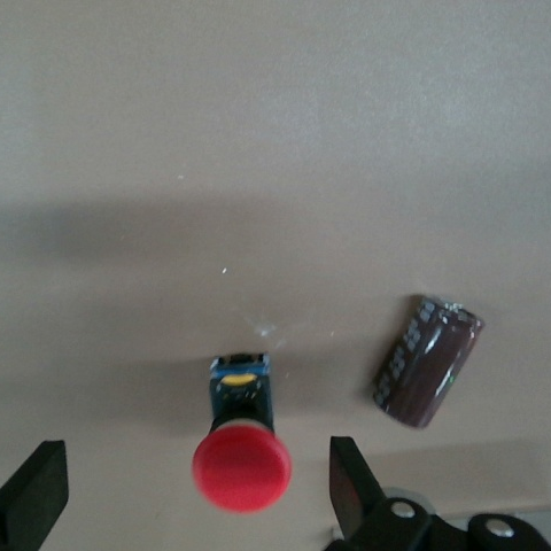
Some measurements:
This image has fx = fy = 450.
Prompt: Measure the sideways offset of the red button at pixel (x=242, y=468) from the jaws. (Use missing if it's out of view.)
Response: 1.6 centimeters right or so.

